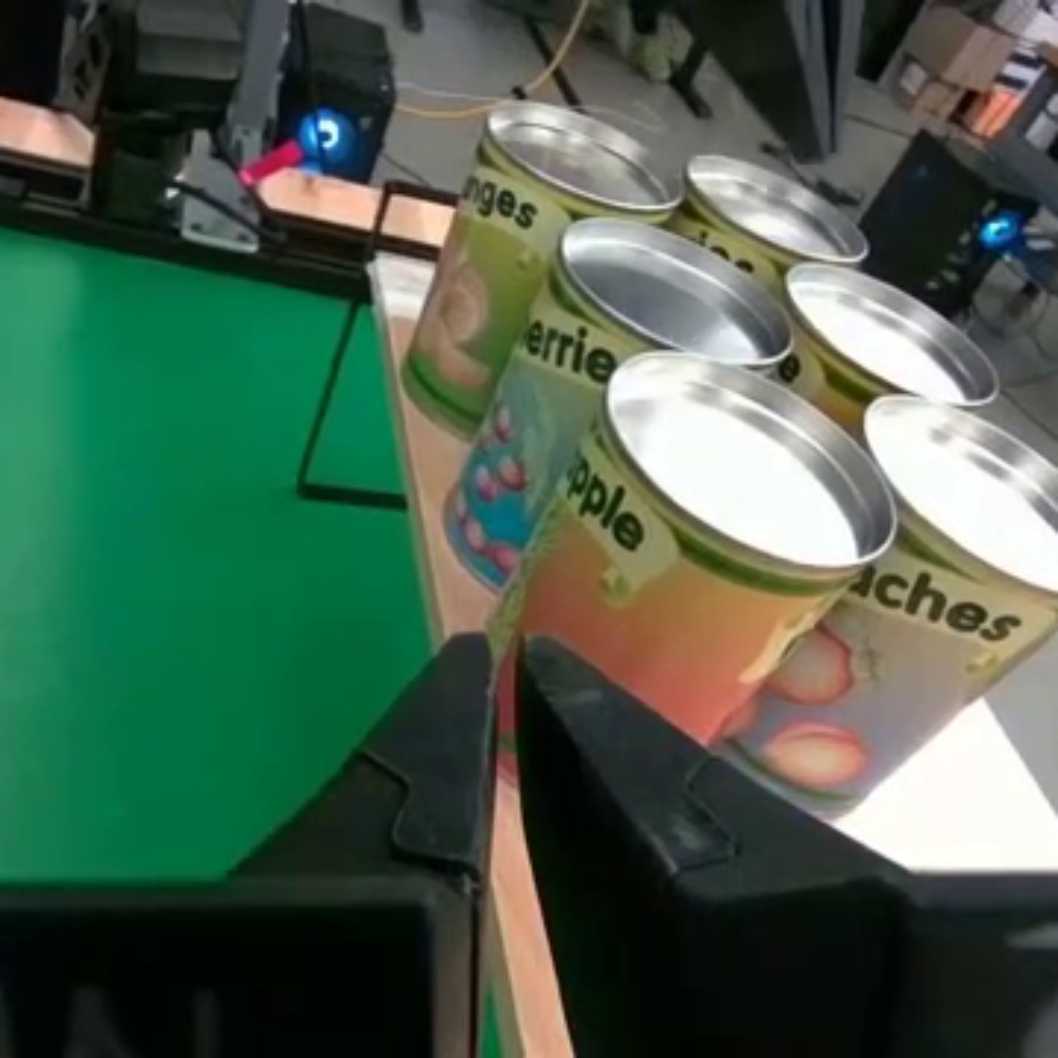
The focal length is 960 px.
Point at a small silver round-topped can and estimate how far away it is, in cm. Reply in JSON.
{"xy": [1003, 559], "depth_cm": 21.0}
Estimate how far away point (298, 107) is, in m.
1.941
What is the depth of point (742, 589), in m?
0.191
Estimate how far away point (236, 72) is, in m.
0.567
